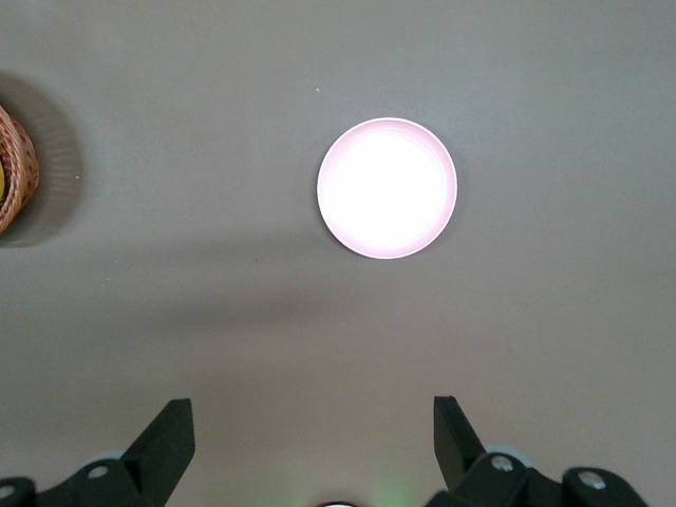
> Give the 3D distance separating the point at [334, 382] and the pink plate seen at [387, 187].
About 31.9 cm.
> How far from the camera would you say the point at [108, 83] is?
About 56.8 cm.
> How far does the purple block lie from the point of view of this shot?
I can't see the purple block here.
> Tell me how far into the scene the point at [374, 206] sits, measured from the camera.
About 59.1 cm.
